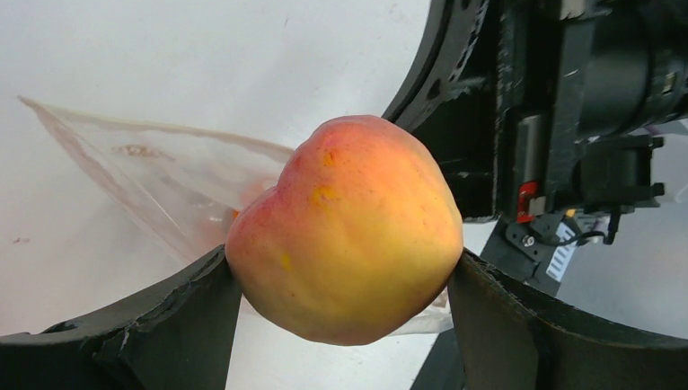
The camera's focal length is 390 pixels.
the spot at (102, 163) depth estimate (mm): 359
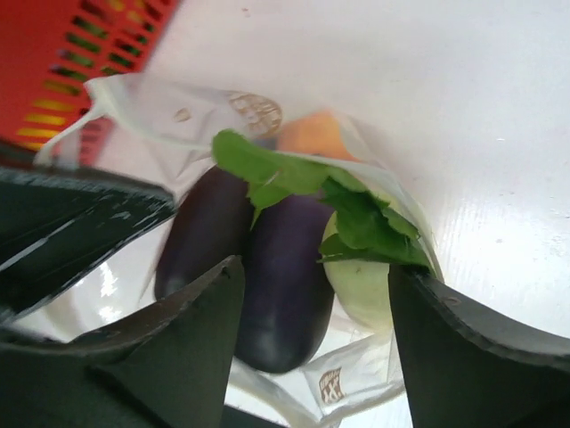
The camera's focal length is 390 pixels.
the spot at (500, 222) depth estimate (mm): 321
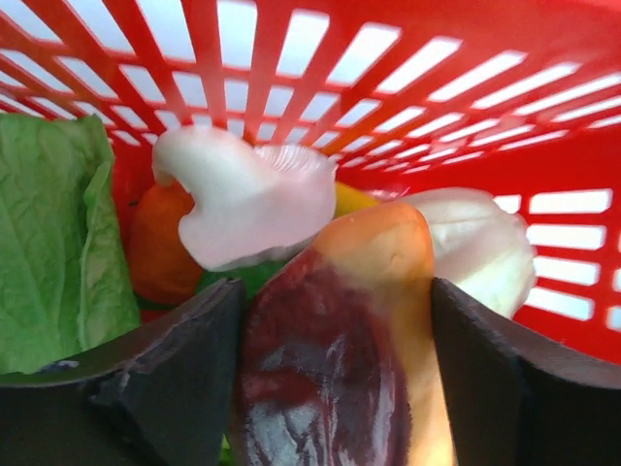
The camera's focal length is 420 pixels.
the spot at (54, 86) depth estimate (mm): 165
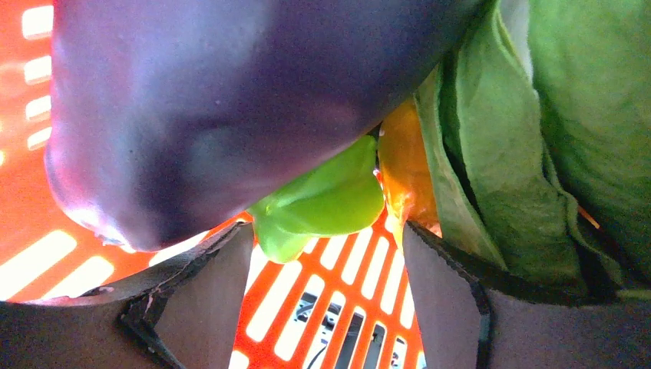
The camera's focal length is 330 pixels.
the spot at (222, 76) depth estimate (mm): 64
